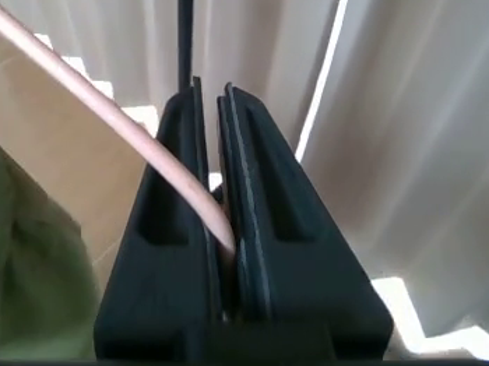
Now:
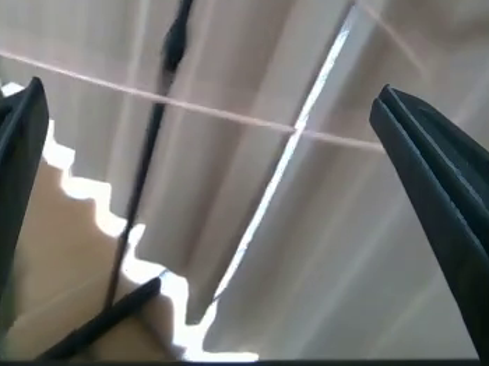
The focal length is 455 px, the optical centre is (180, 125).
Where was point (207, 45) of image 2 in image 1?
out of view
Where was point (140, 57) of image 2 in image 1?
out of view
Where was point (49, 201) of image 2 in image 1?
[102, 140]
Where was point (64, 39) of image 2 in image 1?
out of view
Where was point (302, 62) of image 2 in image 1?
out of view
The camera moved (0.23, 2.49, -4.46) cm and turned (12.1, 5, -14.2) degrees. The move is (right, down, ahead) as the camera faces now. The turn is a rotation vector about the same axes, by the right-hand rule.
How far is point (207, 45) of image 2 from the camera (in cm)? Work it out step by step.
In image 1: out of view, so can't triangulate
Estimated depth: about 84.4 cm
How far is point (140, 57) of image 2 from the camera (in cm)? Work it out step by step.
In image 1: out of view, so can't triangulate
Estimated depth: about 104.1 cm
